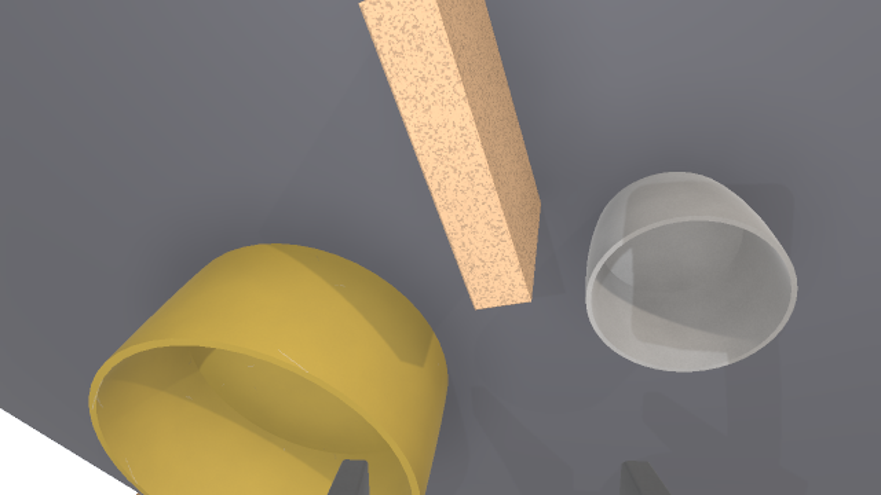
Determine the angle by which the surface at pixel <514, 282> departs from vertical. 89 deg
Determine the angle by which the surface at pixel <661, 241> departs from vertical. 90 deg
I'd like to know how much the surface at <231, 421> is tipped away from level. 87 deg
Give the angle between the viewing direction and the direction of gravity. 34 deg
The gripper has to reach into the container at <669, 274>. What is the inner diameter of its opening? 6.3cm
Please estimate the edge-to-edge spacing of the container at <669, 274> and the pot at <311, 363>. 8.5cm
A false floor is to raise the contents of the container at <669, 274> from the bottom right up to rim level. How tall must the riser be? 4.2cm
